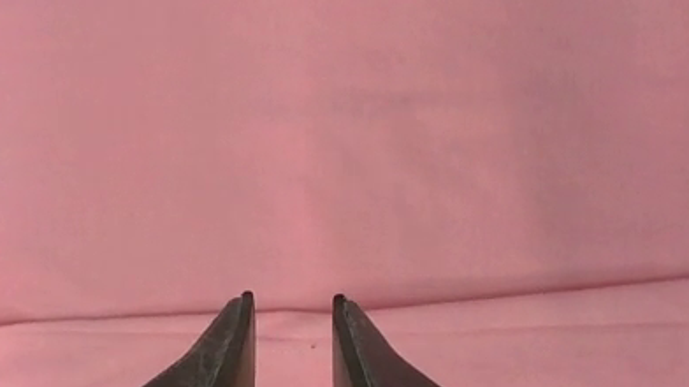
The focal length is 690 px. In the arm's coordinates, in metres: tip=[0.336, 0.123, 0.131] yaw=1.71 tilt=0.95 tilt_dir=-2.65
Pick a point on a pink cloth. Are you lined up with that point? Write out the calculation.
Pink cloth: pixel (454, 60)
Spot straight below the gripper: (430, 276)
Gap right in the picture ≈ 0.011 m
Gap up in the picture ≈ 0.077 m
Picture right, in the arm's axes = (cos(yaw), sin(yaw)) = (cos(1.71), sin(1.71)) = (-0.139, 0.990)
Picture up, in the arm's axes = (-sin(yaw), cos(yaw)) = (-0.990, -0.139)
Move = gap right * picture right + gap up * picture up = 0.011 * (-0.139, 0.990) + 0.077 * (-0.990, -0.139) = (-0.078, 0.000) m
Goal = tip + move = (0.336, 0.123) + (-0.078, 0.000) = (0.258, 0.123) m
Length of the move = sqrt((-0.078)^2 + 0.000^2) = 0.078 m
Lined up (within 0.02 m)? 0.078 >= 0.02, so no
